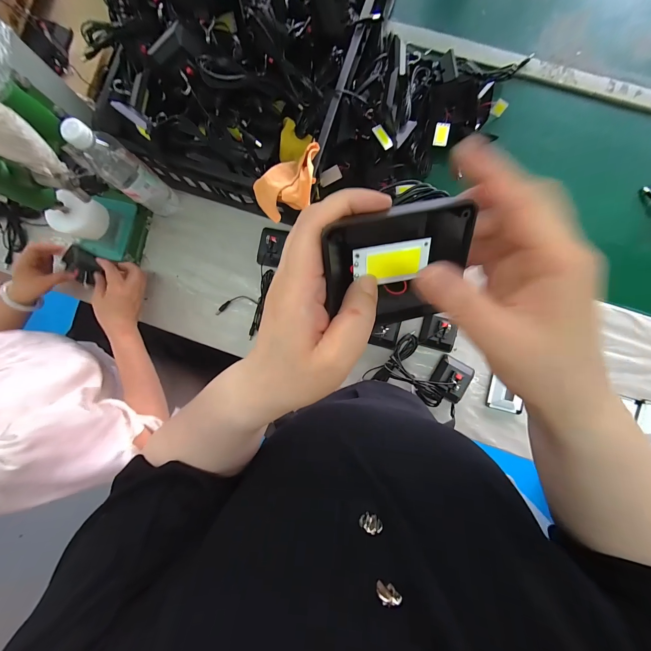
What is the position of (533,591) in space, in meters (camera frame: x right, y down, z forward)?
(0.115, 0.147, 0.159)

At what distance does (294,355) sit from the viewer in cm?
14.6

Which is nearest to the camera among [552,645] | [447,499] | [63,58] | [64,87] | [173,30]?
[552,645]

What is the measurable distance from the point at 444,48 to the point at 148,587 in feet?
3.018

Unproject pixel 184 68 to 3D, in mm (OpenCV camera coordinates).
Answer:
(-208, -377, 423)

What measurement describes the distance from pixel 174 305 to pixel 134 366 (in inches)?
5.89

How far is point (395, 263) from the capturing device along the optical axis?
161mm

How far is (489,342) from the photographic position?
0.452 feet

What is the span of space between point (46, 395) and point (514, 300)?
2.129 ft

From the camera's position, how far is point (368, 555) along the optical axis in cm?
16.3

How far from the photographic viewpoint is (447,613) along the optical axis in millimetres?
143

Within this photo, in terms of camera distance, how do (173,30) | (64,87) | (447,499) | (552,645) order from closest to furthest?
1. (552,645)
2. (447,499)
3. (173,30)
4. (64,87)

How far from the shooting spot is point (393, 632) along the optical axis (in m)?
0.135

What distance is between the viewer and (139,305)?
57.3 centimetres

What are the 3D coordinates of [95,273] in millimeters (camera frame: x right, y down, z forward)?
(-452, -102, 566)

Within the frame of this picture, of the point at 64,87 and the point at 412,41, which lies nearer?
the point at 64,87

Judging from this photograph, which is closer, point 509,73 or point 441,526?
point 441,526

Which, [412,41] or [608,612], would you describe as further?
[412,41]

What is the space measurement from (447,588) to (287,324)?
0.164m

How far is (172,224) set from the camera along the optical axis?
656 mm

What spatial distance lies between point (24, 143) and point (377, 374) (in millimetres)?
619

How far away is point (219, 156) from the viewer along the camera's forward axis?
492 millimetres

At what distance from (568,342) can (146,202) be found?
2.228 ft
